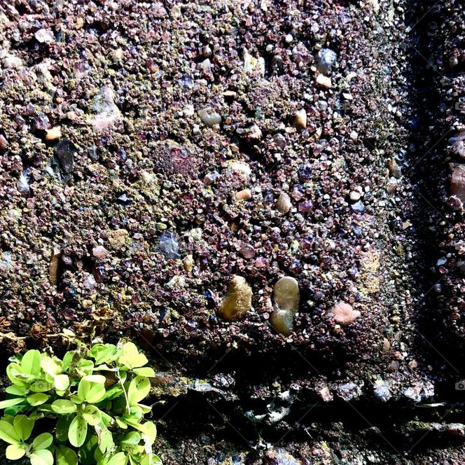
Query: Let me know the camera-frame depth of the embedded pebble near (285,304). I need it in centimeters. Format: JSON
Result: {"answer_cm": 14.5}
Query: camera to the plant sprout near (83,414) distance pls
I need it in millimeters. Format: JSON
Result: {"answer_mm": 135}
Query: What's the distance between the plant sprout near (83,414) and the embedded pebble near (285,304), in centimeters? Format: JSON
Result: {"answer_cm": 3.7}
